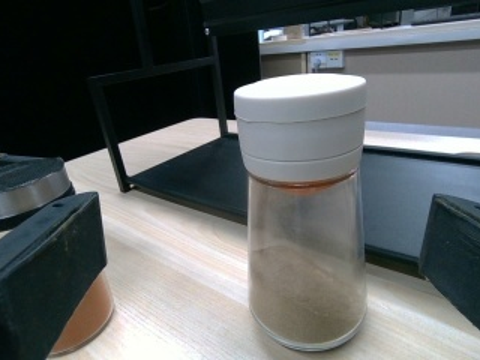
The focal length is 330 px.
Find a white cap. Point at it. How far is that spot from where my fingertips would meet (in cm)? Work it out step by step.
Where the fingertips would meet: at (256, 199), depth: about 11.2 cm
White cap: at (300, 129), depth: about 12.8 cm
Forward = object depth - fingertip depth = 12.8 - 11.2 = 1.6 cm
Right of the fingertips: about 1.9 cm
Down from the fingertips: about -2.6 cm
Straight-line distance = sqrt(forward^2 + right^2 + down^2) = sqrt(1.6^2 + 1.9^2 + (-2.6)^2) = 3.6 cm
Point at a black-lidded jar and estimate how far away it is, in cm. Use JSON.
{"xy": [5, 189], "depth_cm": 16.3}
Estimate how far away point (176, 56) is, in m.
1.655
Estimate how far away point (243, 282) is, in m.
0.225
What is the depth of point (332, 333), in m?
0.166
